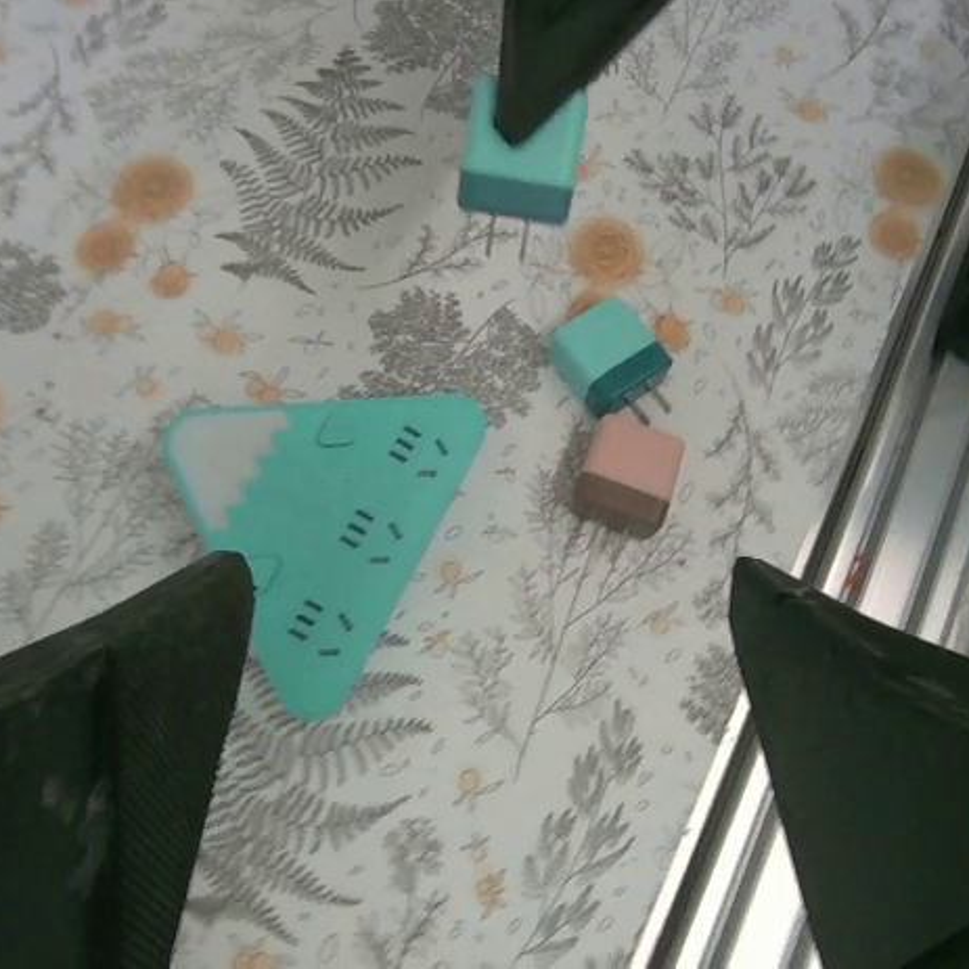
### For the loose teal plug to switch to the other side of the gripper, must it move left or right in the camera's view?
left

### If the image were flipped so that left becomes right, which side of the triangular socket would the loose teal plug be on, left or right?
left

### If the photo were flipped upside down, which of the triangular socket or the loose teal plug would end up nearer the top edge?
the triangular socket

